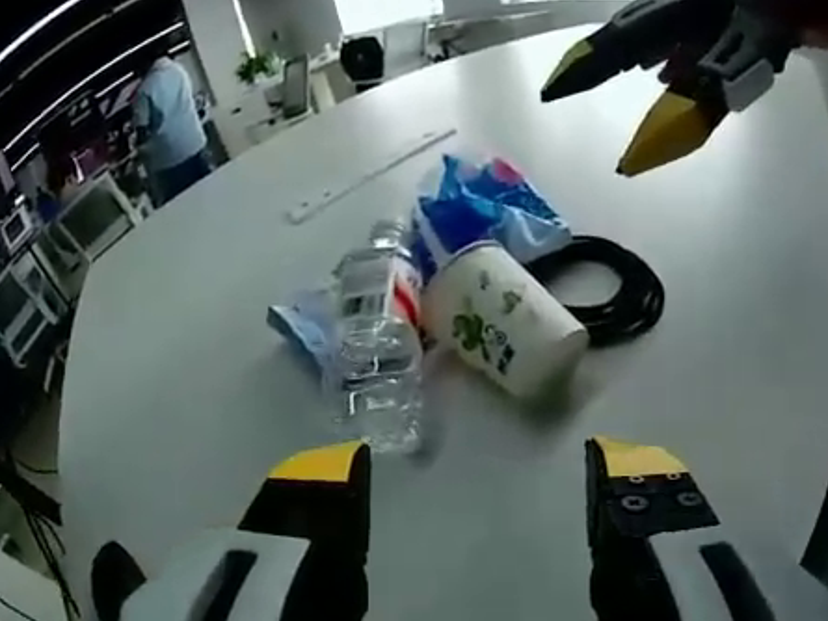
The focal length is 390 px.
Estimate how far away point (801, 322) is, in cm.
21.0
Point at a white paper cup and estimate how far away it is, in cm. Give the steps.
Position in the image: (488, 309)
Edges: (468, 363), (541, 286)
Size in pixels = sqrt((541 - 468)^2 + (363 - 286)^2) = 106 px
Real size: about 5.9 cm
Depth = focal length * real size / size in pixels = 390 * 5.9 / 106 = 21.7 cm
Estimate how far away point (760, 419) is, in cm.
17.4
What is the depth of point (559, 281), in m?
0.295
